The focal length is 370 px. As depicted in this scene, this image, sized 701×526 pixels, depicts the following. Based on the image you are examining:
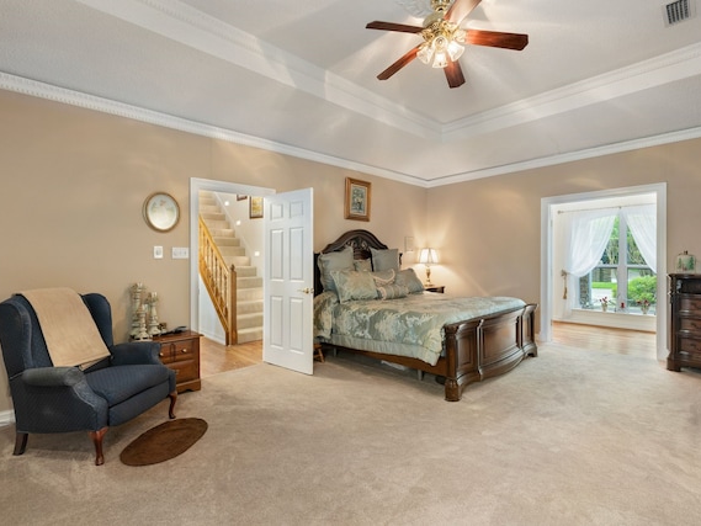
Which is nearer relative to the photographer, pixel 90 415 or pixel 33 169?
pixel 90 415

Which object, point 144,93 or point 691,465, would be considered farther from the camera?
point 144,93

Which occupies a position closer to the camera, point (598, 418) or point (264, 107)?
point (598, 418)

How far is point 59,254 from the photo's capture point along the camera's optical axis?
3393mm

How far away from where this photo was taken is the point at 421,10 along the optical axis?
2891 mm

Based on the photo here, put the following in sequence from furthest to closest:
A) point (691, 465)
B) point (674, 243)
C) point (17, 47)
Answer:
point (674, 243) > point (17, 47) > point (691, 465)

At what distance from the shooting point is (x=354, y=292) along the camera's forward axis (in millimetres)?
4548

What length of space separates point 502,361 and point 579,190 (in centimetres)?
289

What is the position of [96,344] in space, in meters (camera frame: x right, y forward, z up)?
(-2.01, 3.04, -0.65)

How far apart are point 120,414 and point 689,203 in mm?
6124

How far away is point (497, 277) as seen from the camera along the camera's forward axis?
6081mm

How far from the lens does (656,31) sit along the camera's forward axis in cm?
305

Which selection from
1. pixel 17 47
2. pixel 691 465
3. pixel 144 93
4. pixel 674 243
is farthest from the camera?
pixel 674 243

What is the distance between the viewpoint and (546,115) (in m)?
4.32

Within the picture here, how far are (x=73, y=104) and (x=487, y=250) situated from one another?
566 cm

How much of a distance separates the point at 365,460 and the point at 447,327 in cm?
146

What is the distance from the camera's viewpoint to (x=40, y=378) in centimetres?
239

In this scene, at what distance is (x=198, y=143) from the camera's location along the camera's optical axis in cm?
424

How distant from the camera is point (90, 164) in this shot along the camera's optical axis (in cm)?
354

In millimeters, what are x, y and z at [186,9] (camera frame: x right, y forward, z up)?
(-1251, 2906, 1946)

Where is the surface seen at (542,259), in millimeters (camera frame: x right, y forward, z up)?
(2912, 5539, 57)

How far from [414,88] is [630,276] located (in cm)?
582

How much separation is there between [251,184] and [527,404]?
3836 millimetres
